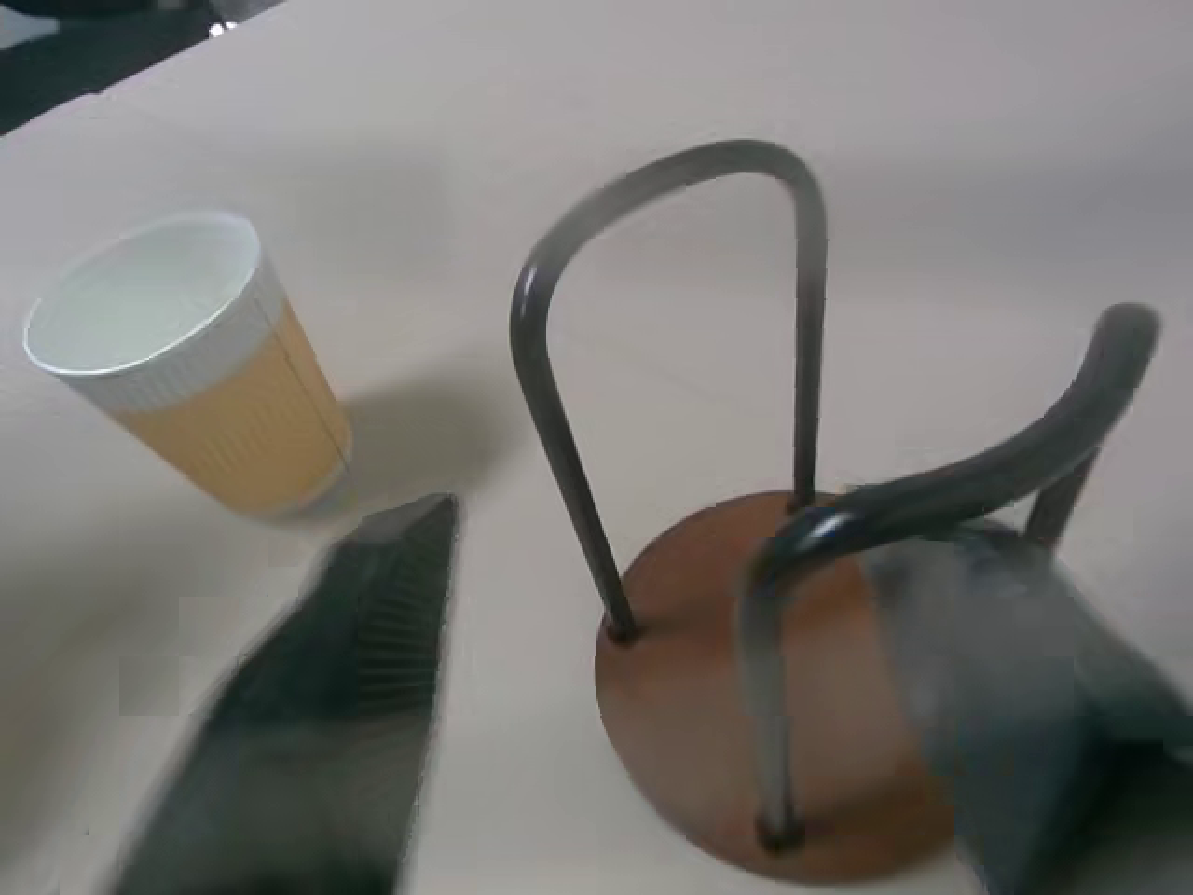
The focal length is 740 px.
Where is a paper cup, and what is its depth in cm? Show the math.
Pixel: (263, 424)
Endpoints: (116, 241), (247, 511)
Size in the image = √((247 - 116)² + (511 - 241)²) = 300 px
Actual size ≈ 10.0 cm
Distance = focal length × actual size / size in the image = 740 × 10.0 / 300 = 24.7 cm
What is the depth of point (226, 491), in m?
0.260
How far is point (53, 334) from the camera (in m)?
0.223
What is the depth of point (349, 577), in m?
0.071
